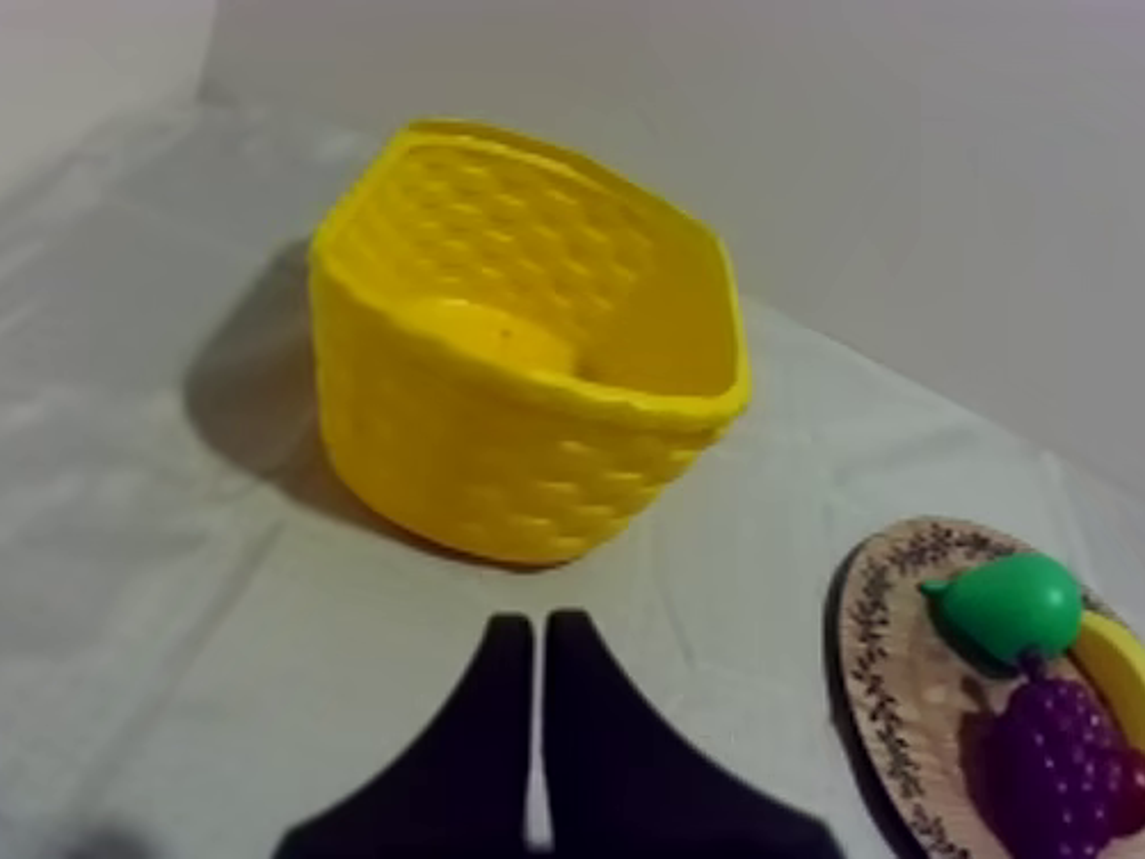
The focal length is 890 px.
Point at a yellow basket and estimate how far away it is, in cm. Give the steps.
Position in the image: (490, 421)
Endpoints: (315, 239), (692, 455)
Size in pixels = √((692 - 315)² + (455 - 239)²) = 434 px
Real size ≈ 17.1 cm
Depth = focal length · real size / size in pixels = 890 · 17.1 / 434 = 35.1 cm
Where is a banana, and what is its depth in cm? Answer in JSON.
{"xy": [1114, 656], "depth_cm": 44.4}
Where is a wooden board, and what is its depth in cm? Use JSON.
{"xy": [926, 702], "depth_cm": 39.5}
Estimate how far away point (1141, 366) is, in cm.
62.1
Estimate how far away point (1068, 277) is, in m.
0.603
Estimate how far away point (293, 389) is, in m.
0.445
